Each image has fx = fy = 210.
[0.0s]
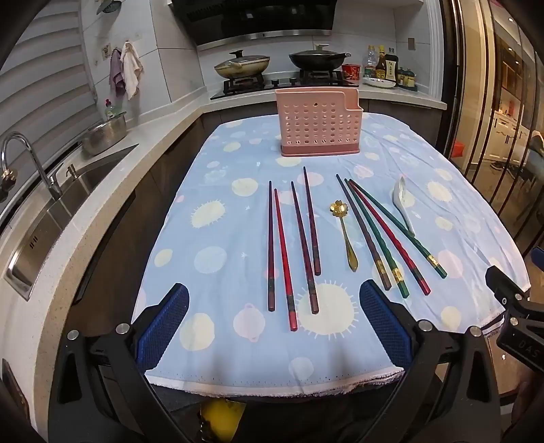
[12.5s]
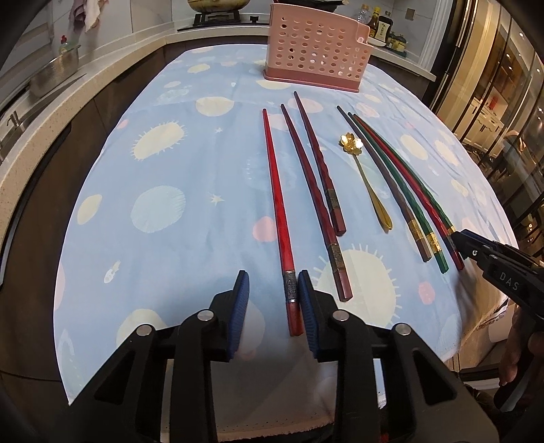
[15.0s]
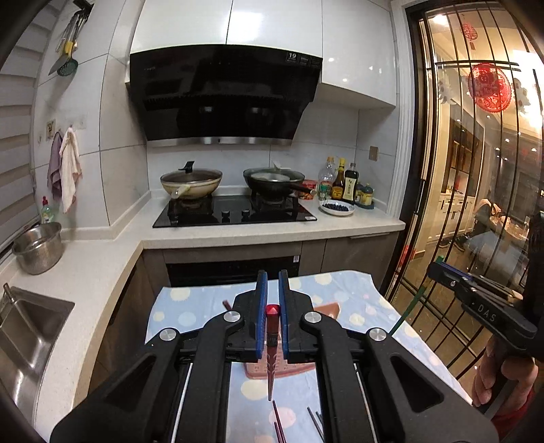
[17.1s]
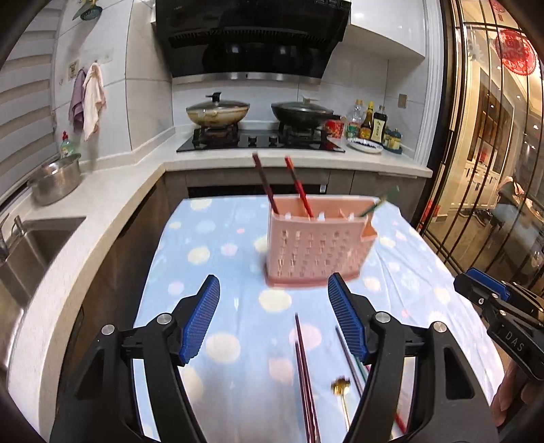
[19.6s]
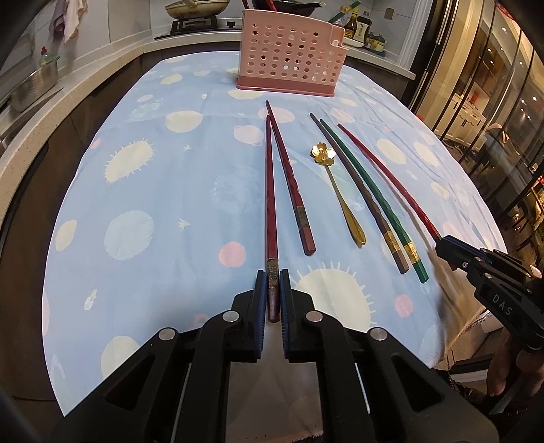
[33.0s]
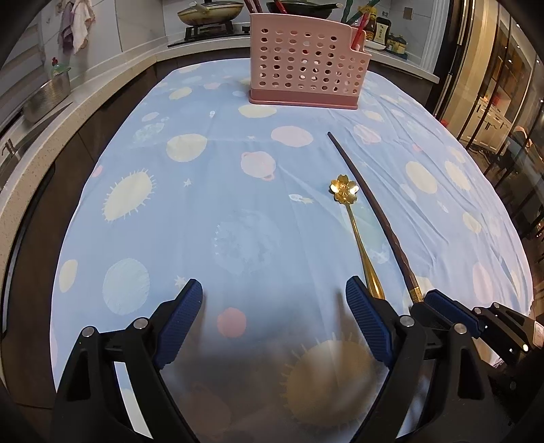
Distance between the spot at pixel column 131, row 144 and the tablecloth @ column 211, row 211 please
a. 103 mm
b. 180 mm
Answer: b. 180 mm
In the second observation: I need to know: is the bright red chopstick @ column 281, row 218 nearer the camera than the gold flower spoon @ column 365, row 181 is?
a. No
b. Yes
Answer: b. Yes
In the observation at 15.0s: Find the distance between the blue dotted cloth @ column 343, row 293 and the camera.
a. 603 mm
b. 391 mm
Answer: a. 603 mm
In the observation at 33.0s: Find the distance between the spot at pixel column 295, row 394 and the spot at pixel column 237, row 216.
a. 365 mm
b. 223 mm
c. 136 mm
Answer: c. 136 mm
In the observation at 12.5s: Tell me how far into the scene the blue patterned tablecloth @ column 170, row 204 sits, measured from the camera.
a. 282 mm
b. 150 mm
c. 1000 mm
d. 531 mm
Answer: b. 150 mm
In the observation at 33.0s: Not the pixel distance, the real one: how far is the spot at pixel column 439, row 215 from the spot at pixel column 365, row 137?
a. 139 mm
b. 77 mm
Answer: a. 139 mm
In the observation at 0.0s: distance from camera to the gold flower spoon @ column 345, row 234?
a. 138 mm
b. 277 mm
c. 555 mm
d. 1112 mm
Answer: b. 277 mm
